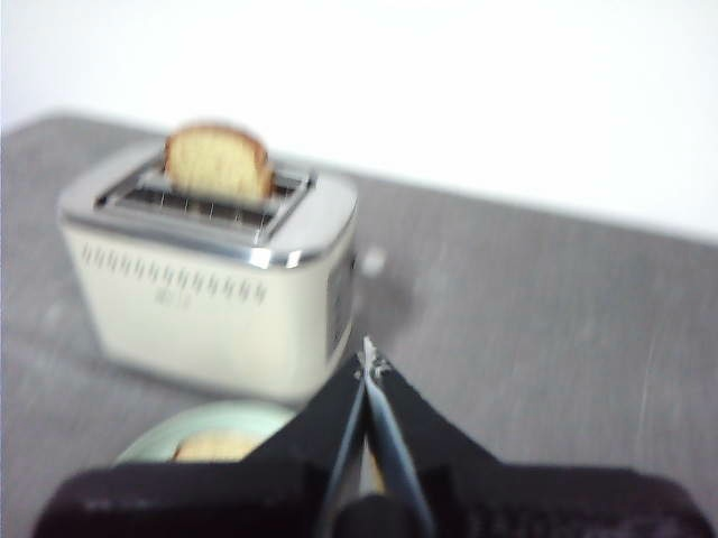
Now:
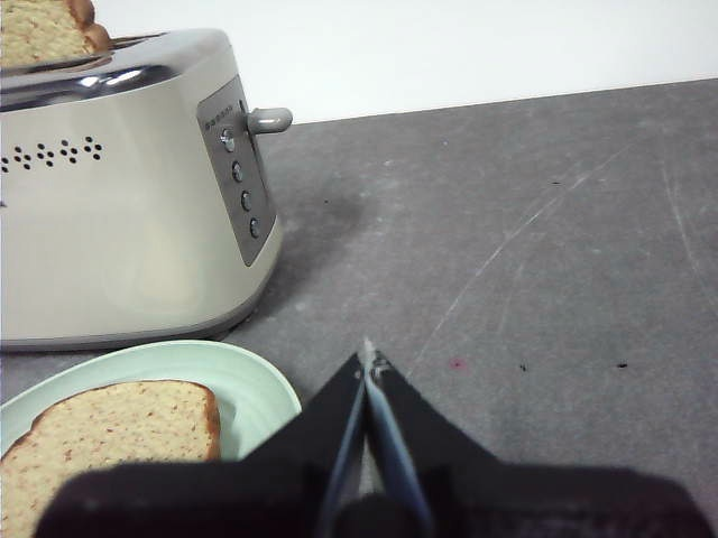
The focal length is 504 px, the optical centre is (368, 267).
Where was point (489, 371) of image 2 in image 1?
hidden
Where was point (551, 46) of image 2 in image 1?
[607, 182]
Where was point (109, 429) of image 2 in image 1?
hidden
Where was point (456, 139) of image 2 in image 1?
[503, 247]
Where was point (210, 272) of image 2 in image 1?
[303, 369]
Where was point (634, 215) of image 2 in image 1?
[614, 385]
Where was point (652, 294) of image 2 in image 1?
[599, 465]
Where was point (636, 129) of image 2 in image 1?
[650, 288]
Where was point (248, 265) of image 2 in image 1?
[328, 362]
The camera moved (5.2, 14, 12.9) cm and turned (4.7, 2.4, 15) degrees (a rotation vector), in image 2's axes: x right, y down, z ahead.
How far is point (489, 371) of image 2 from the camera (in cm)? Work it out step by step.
In image 1: hidden, so can't triangulate
Depth by eye ≈ 29.0 cm
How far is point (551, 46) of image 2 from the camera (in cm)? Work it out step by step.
In image 1: (607, 182)
Lens distortion: small
With the camera's turn undone = (607, 182) rotated by (-4.7, -2.4, -15) degrees = (555, 171)
Parallax in y = 171 − 46 = 125 px
Pixels from centre = 171 − 267 = -96 px
Depth = (focal length × move down − pixels from centre × move ahead) / parallax = (504 × 14 − (-96) × 12.9) / 125 = (7056 − (-1238.4)) / 125 = 8294.4 / 125 = 66.4 cm
